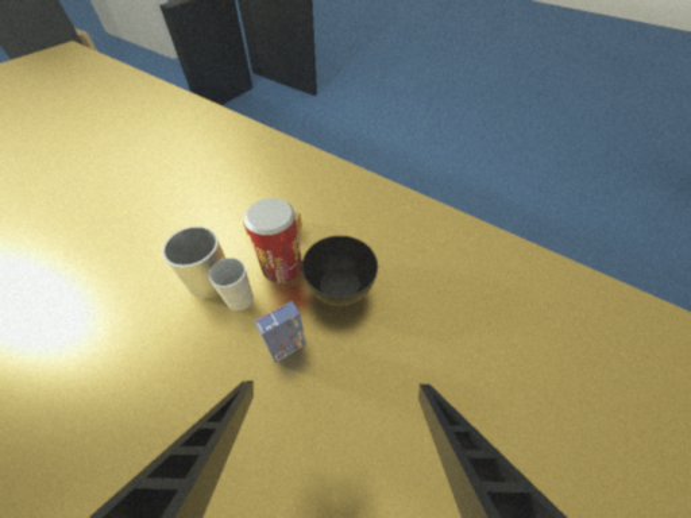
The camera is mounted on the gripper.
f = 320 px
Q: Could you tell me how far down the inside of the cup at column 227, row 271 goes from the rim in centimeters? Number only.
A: 6.8
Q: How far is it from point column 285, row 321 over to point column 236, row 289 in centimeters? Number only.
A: 10.4
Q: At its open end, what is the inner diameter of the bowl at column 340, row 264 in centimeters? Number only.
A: 10.5
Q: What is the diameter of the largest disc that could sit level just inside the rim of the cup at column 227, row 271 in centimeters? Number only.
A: 4.4
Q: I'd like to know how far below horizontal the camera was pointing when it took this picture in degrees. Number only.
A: 53
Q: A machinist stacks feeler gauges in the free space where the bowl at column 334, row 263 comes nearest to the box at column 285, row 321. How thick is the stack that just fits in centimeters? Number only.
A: 4.3
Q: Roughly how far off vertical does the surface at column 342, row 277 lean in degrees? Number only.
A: 89
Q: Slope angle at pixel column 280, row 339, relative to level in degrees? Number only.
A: 90
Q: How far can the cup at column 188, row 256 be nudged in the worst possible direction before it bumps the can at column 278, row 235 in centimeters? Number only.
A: 4.3
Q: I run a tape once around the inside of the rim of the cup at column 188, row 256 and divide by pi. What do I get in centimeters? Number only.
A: 6.7
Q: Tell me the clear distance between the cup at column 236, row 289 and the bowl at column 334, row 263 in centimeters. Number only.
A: 7.4
